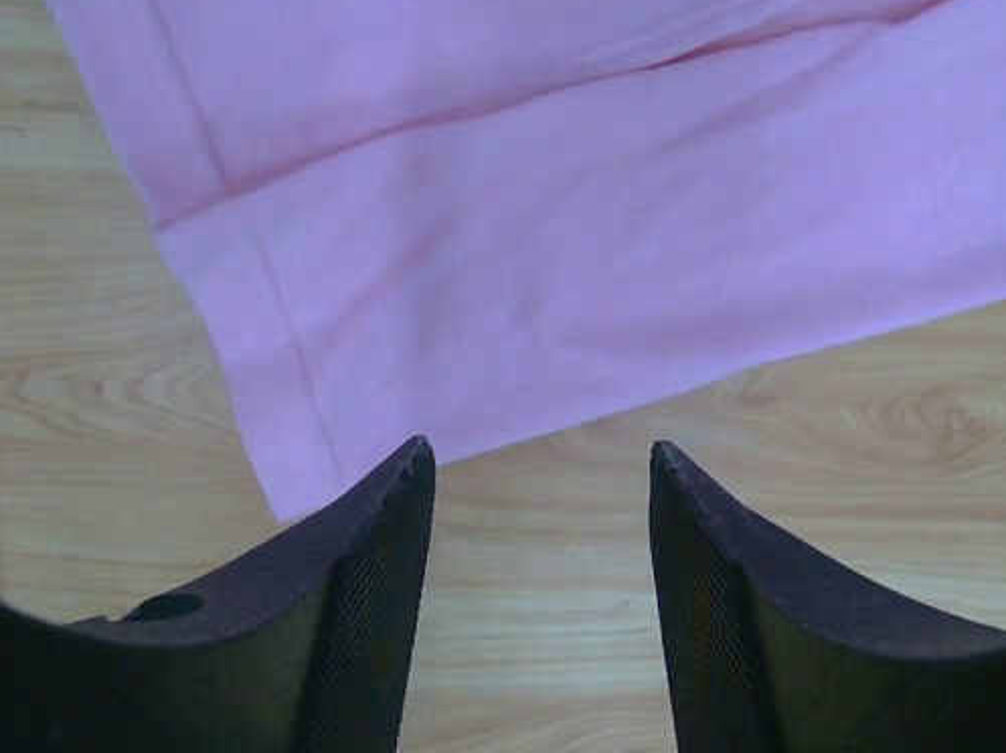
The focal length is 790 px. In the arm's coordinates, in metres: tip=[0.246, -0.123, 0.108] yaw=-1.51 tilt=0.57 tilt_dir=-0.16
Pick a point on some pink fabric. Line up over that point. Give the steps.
Pink fabric: at (507, 150)
Spot straight below the gripper: (498, 320)
Offset right in the picture ≈ 0.003 m
Offset up in the picture ≈ 0.051 m
Picture right, in the arm's axes = (cos(yaw), sin(yaw)) = (cos(-1.51), sin(-1.51)) = (0.061, -0.998)
Picture up, in the arm's axes = (-sin(yaw), cos(yaw)) = (0.998, 0.061)
Move = offset right * picture right + offset up * picture up = 0.003 * (0.061, -0.998) + 0.051 * (0.998, 0.061) = (0.051, 0.000) m
Target = tip + move = (0.246, -0.123) + (0.051, 0.000) = (0.297, -0.123) m
Distance to move = sqrt(0.051^2 + 0.000^2) = 0.051 m
Lined up already (within 0.02 m)? 0.051 >= 0.02, so no
